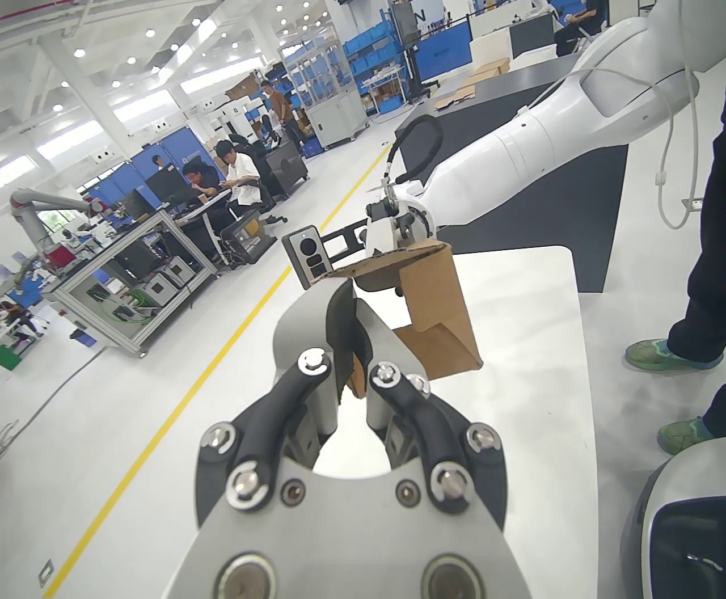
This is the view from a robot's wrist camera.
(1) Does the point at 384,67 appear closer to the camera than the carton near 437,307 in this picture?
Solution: no
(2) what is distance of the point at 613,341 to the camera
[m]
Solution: 1.038 meters
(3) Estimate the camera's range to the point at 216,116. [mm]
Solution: 3574 millimeters
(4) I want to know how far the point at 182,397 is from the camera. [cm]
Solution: 185.1 centimeters
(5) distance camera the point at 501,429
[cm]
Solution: 40.3 centimeters
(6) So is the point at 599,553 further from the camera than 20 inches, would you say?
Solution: yes
